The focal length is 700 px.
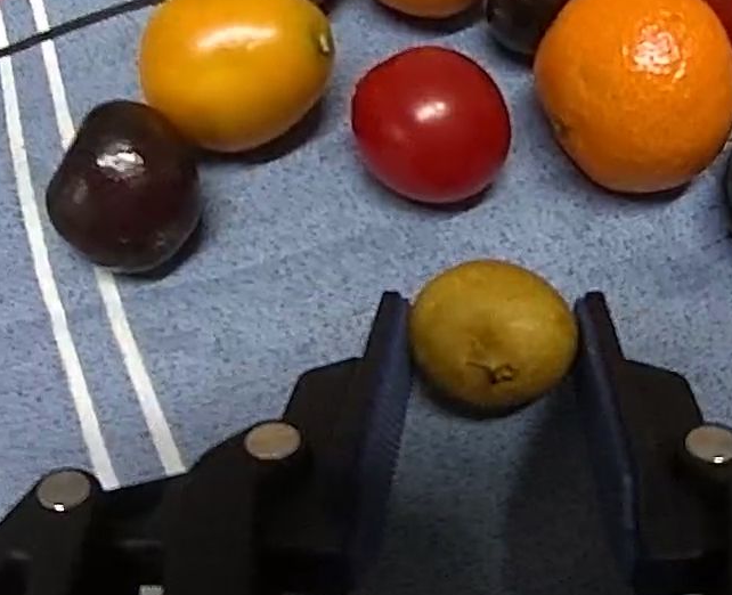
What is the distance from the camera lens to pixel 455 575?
4.55 inches

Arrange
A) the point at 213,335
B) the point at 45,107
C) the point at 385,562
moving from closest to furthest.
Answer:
the point at 385,562, the point at 213,335, the point at 45,107

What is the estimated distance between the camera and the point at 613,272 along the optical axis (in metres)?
0.140

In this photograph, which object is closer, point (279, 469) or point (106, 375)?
point (279, 469)

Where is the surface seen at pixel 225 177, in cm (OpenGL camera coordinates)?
(-3.2, 2.6, -15.3)

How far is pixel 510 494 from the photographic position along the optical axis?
0.399ft

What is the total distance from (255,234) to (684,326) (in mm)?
91

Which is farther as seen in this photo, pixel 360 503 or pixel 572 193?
pixel 572 193

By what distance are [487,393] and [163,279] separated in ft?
0.230

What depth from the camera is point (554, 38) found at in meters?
0.128

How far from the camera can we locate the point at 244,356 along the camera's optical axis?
135 millimetres

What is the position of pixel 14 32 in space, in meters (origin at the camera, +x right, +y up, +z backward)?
(-0.100, 0.066, -0.167)

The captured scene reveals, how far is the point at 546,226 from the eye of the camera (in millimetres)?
145

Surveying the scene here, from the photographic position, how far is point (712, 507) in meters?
0.071

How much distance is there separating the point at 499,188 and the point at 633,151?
3.3cm

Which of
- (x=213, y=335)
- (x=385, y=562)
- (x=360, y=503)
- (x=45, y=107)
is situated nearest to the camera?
(x=360, y=503)

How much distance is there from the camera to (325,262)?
0.469ft

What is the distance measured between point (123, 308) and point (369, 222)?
5.5 centimetres

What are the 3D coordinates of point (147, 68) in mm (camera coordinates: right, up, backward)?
(-46, 44, -135)

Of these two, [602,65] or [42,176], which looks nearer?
[602,65]

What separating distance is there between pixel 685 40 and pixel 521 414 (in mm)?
78

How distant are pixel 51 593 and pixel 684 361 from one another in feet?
0.384

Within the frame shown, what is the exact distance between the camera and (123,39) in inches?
6.60
